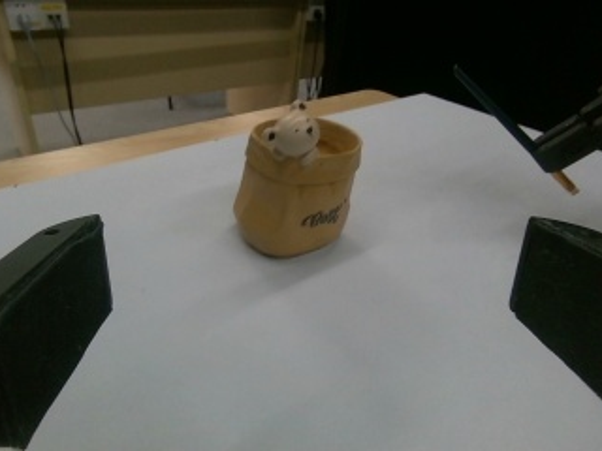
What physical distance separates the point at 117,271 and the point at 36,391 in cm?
20.8

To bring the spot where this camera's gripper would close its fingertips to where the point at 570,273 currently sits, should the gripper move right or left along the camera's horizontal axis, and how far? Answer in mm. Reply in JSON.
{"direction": "right", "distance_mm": 52}

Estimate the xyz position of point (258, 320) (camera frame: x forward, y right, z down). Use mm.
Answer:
(239, -25, 56)

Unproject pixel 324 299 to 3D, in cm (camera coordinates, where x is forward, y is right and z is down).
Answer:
(26.1, 1.4, 4.7)

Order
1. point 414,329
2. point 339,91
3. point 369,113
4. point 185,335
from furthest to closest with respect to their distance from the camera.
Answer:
1. point 339,91
2. point 369,113
3. point 414,329
4. point 185,335

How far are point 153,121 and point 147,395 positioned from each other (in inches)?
89.69

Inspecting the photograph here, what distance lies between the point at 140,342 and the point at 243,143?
0.913ft

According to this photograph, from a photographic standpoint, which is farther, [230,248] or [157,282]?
[230,248]

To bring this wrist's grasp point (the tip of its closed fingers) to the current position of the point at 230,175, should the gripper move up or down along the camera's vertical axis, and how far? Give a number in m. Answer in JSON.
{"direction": "up", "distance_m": 0.049}

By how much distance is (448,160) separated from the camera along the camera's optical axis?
464mm

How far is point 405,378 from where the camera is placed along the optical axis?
0.22 metres

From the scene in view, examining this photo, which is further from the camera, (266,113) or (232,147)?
(266,113)

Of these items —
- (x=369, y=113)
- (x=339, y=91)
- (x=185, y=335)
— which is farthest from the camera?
(x=339, y=91)

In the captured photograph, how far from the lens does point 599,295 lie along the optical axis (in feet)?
0.26

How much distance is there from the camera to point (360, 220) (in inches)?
13.51

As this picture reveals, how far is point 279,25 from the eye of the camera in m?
1.76

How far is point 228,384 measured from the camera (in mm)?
202

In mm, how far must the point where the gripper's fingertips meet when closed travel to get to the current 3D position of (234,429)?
119

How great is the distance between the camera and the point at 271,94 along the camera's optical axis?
2075mm

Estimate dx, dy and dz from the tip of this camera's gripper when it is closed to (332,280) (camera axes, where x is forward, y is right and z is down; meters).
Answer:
(0.165, 0.020, 0.035)

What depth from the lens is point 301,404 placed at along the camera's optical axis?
0.651 feet

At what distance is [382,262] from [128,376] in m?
0.18

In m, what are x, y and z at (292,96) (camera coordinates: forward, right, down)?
(1.971, -0.044, -0.621)

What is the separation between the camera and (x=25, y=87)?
4.170 feet

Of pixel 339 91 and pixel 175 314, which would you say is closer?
pixel 175 314

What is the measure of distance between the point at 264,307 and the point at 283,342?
2.9 cm

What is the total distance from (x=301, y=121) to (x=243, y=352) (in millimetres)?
133
